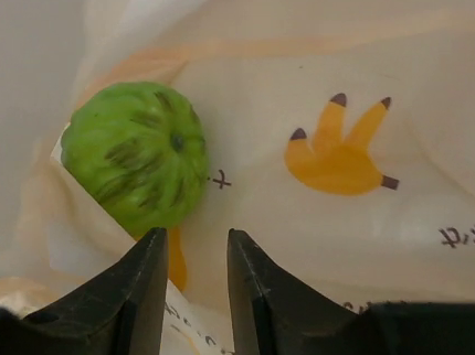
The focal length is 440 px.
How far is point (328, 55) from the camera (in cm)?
21.6
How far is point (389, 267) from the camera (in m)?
0.19
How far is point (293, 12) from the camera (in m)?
0.22
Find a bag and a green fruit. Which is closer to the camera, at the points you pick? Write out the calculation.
Bag: pixel (360, 60), depth ≈ 21.0 cm
Green fruit: pixel (135, 151), depth ≈ 18.4 cm
Compare the depths: 18.4 < 21.0
Answer: green fruit
